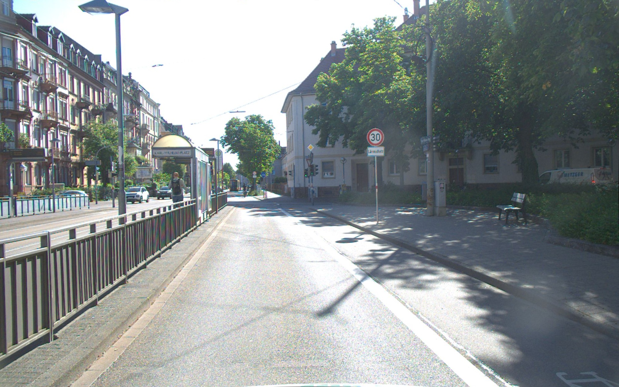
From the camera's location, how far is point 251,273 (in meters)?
8.87

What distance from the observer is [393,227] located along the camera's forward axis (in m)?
16.3

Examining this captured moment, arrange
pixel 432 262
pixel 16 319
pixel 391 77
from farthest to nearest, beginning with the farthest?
pixel 391 77 > pixel 432 262 > pixel 16 319

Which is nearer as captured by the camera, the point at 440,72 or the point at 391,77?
the point at 440,72

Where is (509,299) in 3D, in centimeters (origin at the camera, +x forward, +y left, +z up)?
(678, -254, -136)

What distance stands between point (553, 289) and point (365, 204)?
2292cm

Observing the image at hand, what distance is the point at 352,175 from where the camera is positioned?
52178 mm

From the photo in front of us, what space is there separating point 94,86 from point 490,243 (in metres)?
72.7

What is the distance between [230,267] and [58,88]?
54.9m

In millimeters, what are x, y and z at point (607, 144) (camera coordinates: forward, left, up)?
(38212, -21487, 3207)

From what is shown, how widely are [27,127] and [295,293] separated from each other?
52.1 meters

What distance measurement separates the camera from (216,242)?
13.7 m

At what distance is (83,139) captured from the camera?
67557mm

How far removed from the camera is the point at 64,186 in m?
54.5

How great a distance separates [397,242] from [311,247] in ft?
8.09

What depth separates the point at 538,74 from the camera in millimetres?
13101

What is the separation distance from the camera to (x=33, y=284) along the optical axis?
4372 millimetres

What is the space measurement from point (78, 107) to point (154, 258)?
207 feet

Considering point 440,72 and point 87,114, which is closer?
point 440,72

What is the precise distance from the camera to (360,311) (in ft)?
21.0

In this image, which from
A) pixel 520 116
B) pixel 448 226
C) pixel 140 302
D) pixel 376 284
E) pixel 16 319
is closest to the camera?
pixel 16 319

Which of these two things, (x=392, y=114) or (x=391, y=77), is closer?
(x=392, y=114)

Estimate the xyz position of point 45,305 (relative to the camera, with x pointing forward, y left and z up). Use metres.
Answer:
(4.55, 2.36, -0.96)
